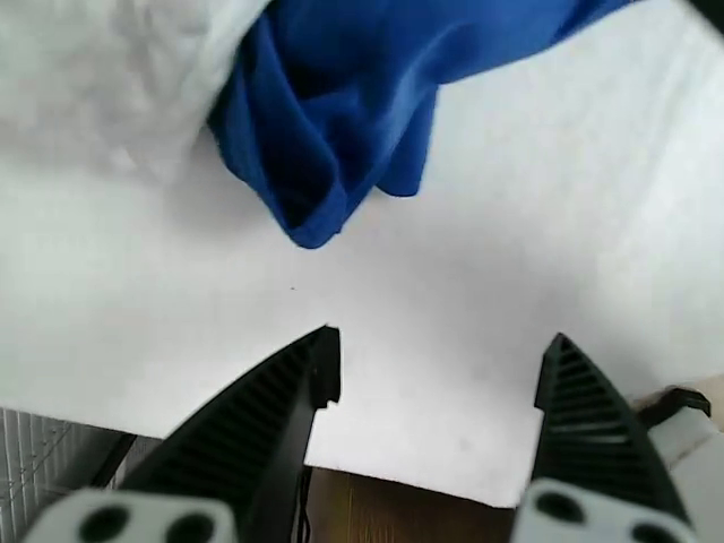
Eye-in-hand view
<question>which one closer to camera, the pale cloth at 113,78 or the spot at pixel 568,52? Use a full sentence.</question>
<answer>In the comparison between the pale cloth at 113,78 and the spot at pixel 568,52, the closer to the camera is the pale cloth at 113,78.</answer>
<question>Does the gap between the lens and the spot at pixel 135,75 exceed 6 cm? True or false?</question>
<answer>true</answer>
